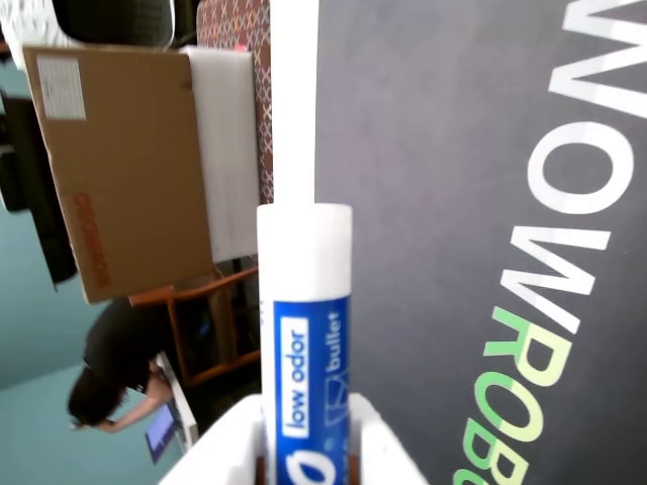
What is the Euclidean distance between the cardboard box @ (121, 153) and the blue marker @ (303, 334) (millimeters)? Roughly 555 mm
